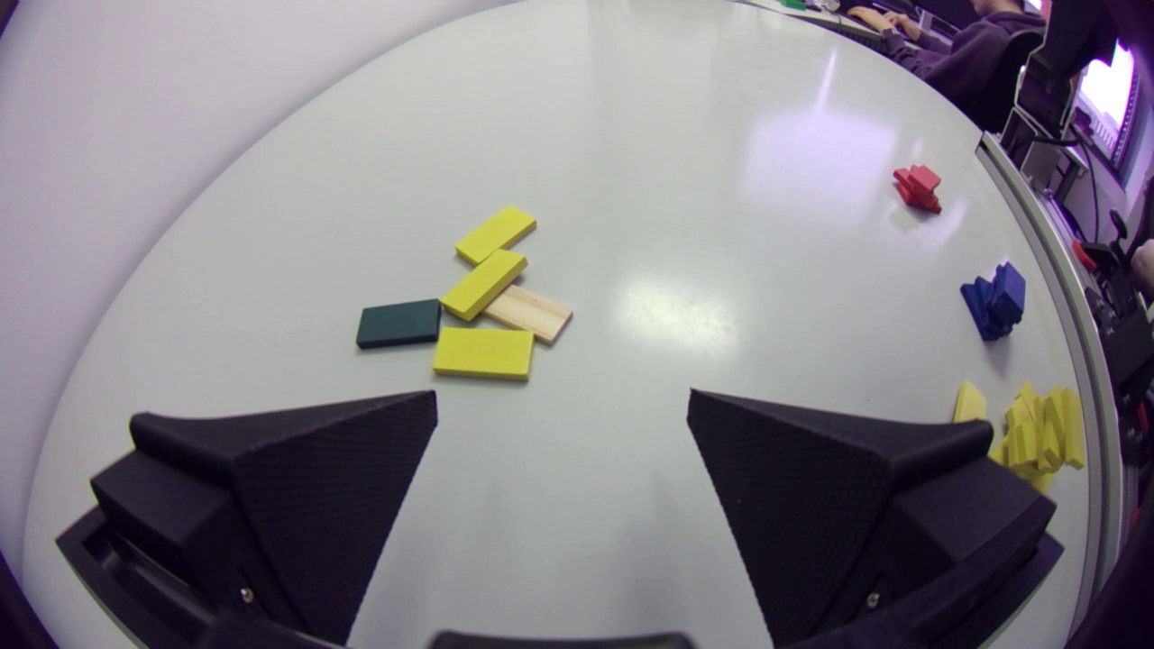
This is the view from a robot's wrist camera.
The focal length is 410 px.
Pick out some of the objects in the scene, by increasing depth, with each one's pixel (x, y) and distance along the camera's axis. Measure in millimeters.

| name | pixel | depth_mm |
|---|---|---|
| yellow rectangular block | [463, 351] | 170 |
| dark green rectangular block | [408, 323] | 182 |
| yellow rectangular block | [468, 298] | 183 |
| light wooden block | [516, 307] | 185 |
| yellow rectangular block | [510, 224] | 218 |

